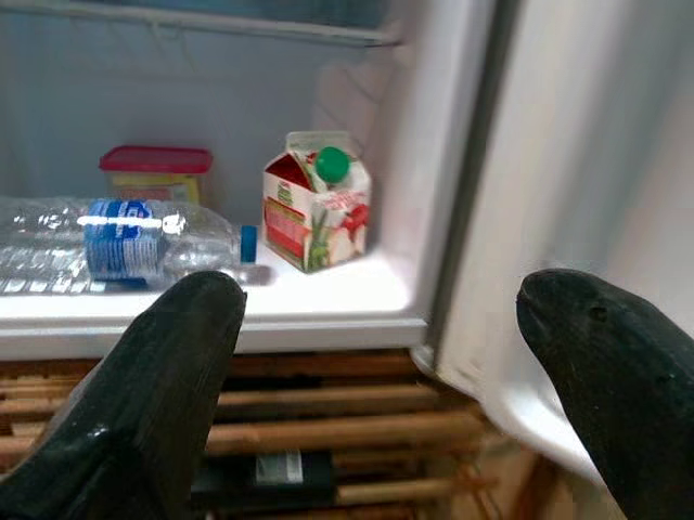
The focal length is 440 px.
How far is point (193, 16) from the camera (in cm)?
31.8
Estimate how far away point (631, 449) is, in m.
0.07
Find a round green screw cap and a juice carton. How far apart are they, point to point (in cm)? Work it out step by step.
Round green screw cap: at (331, 159), depth ≈ 34.8 cm
Juice carton: at (317, 186), depth ≈ 34.1 cm
Gap across the image ≈ 2.5 cm
Depth gap = 34.8 - 34.1 = 0.7 cm
Straight-line distance = √(gap across the image² + depth gap²) = √(2.5² + 0.7²) = 2.6 cm
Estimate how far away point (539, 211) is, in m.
0.20
